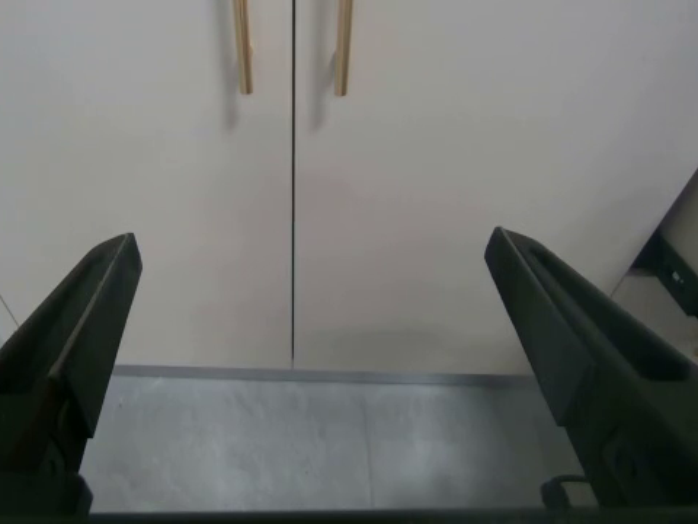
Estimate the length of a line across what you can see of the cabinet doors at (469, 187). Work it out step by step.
True span ≈ 39.6 cm
Opposite edges: (297, 187), (682, 187)
Span in the image = 682 - 297 = 385 px
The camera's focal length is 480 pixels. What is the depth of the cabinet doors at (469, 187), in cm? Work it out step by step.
Distance = focal length × true span / span in the image = 480 × 39.6 / 385 = 49.4 cm
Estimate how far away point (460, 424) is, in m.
0.804
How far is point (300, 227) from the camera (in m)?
0.536
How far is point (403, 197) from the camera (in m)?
0.502
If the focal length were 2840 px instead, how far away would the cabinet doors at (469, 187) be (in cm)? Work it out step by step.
Distance = focal length × true span / span in the image = 2840 × 39.6 / 385 = 292.1 cm
